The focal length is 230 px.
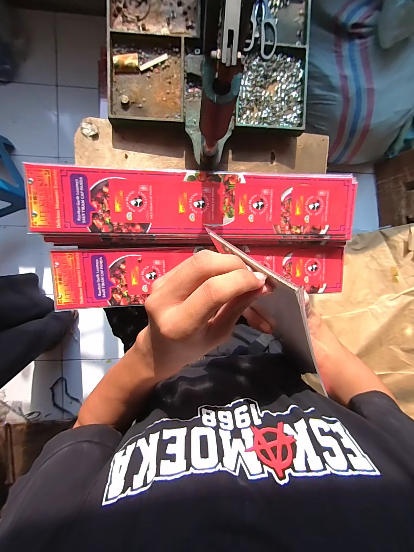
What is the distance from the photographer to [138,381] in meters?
0.247

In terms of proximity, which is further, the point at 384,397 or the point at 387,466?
the point at 384,397

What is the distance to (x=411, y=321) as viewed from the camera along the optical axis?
1151mm

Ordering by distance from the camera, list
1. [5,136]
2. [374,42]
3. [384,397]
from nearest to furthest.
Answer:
[384,397]
[374,42]
[5,136]

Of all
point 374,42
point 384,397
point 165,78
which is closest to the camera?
point 384,397

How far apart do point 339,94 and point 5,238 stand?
1631mm

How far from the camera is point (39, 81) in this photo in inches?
43.68

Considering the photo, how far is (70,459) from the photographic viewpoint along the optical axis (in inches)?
10.05

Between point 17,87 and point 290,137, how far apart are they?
1372mm

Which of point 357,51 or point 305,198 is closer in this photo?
point 305,198

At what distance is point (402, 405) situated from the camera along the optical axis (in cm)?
122.5

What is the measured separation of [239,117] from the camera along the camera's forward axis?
435mm

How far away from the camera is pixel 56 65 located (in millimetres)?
1115

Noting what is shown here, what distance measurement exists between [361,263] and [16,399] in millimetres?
1871

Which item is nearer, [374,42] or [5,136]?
[374,42]

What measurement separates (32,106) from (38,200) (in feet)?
3.764

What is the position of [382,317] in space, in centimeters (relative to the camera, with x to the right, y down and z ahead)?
(87.2, 20.5, 116.4)

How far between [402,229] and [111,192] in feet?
4.381

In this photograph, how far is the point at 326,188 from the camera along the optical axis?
448 millimetres

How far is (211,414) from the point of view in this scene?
250 millimetres

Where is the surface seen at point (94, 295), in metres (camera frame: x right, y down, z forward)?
(-0.212, 0.037, 0.444)

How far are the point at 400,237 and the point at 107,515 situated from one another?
1456mm

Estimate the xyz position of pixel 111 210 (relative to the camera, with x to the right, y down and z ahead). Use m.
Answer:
(-0.166, -0.115, 0.410)
